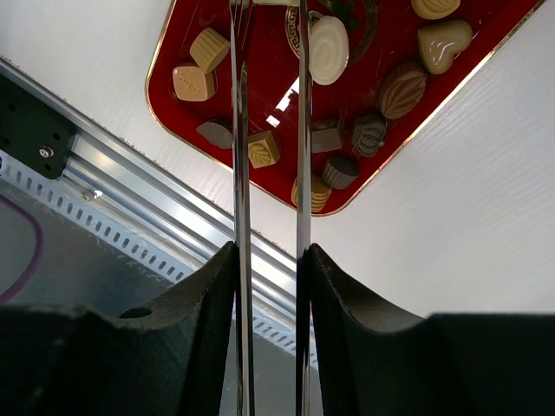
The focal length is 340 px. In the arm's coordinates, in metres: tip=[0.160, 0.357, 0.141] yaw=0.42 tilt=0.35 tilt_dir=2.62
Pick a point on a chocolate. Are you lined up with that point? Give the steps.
Chocolate: pixel (329, 49)
Going straight down, the gripper lands at: (311, 139)
Offset right in the picture ≈ 0.009 m
Offset up in the picture ≈ 0.065 m
Picture right, in the arm's axes = (cos(yaw), sin(yaw)) = (cos(0.42), sin(0.42)) = (0.913, 0.408)
Picture up, in the arm's axes = (-sin(yaw), cos(yaw)) = (-0.408, 0.913)
Move = offset right * picture right + offset up * picture up = 0.009 * (0.913, 0.408) + 0.065 * (-0.408, 0.913) = (-0.018, 0.063) m
Target = tip + move = (0.160, 0.357) + (-0.018, 0.063) = (0.142, 0.420) m
Length of the move = sqrt((-0.018)^2 + 0.063^2) = 0.066 m
Lined up (within 0.02 m)? 0.066 >= 0.02, so no
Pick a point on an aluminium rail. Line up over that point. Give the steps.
Aluminium rail: pixel (130, 191)
Going straight down, the gripper lands at: (311, 139)
Offset right in the picture ≈ -0.167 m
Offset up in the picture ≈ -0.065 m
Picture right, in the arm's axes = (cos(yaw), sin(yaw)) = (cos(0.42), sin(0.42)) = (0.913, 0.408)
Picture up, in the arm's axes = (-sin(yaw), cos(yaw)) = (-0.408, 0.913)
Move = offset right * picture right + offset up * picture up = -0.167 * (0.913, 0.408) + (-0.065) * (-0.408, 0.913) = (-0.126, -0.127) m
Target = tip + move = (0.160, 0.357) + (-0.126, -0.127) = (0.034, 0.230) m
Length of the move = sqrt((-0.126)^2 + (-0.127)^2) = 0.179 m
Already lined up (within 0.02 m)? 0.179 >= 0.02, so no
